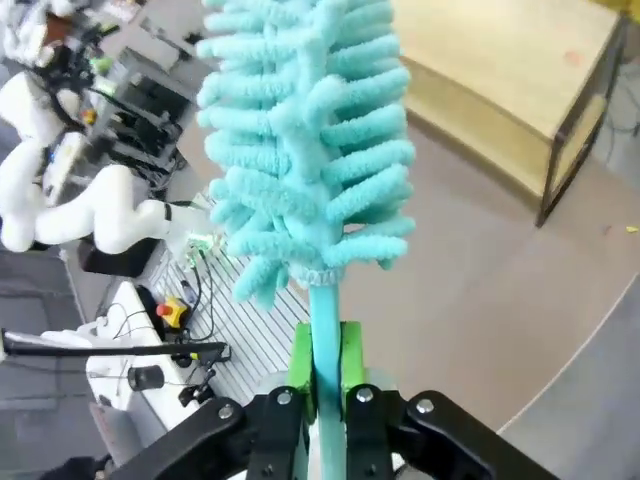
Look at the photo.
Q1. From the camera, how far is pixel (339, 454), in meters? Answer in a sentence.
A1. The z-distance from the camera to pixel (339, 454) is 0.121 meters.

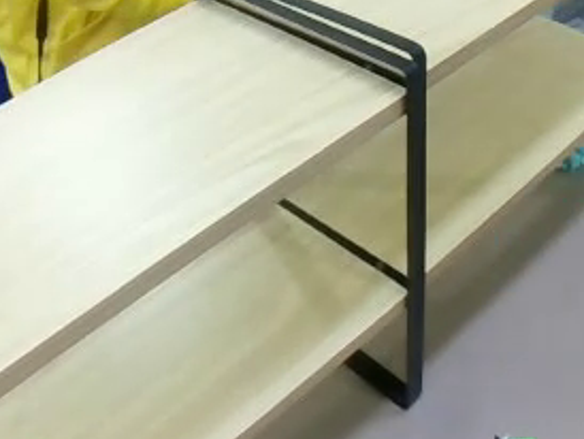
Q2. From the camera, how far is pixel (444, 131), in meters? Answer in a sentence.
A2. The z-distance from the camera to pixel (444, 131) is 0.702 meters.

